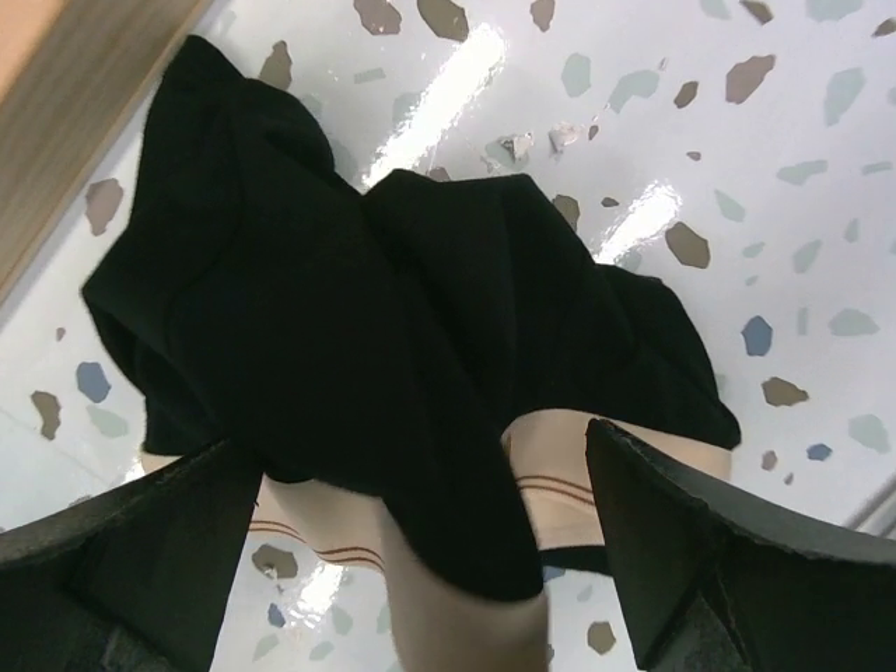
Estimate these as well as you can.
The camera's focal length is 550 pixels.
1. For an observer way out past the black underwear @ 392,349 and the beige waistband @ 560,476, facing the camera, which would be the foreground object, the black underwear @ 392,349 or the beige waistband @ 560,476?
[A] the beige waistband
[B] the black underwear
[A] the beige waistband
2. In a horizontally mirrored copy of this shot, the black underwear @ 392,349 sits on which side of the beige waistband @ 560,476, right or left?
[A] right
[B] left
[A] right
3. If the gripper always grabs whichever remaining object is closest to the camera, would it grab the beige waistband @ 560,476 later than the black underwear @ 392,349?
[A] no
[B] yes
[B] yes
4. Would a robot that believes the beige waistband @ 560,476 is further right than the black underwear @ 392,349 in this view be mistaken?
[A] no
[B] yes
[A] no
